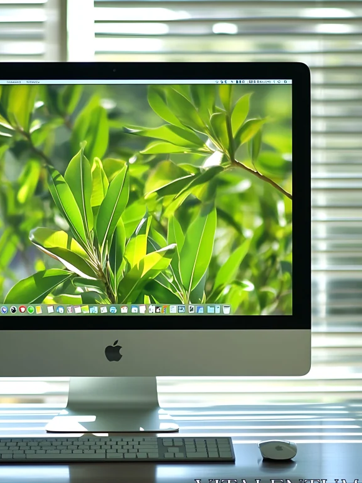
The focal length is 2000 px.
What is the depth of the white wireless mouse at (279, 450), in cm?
296.3
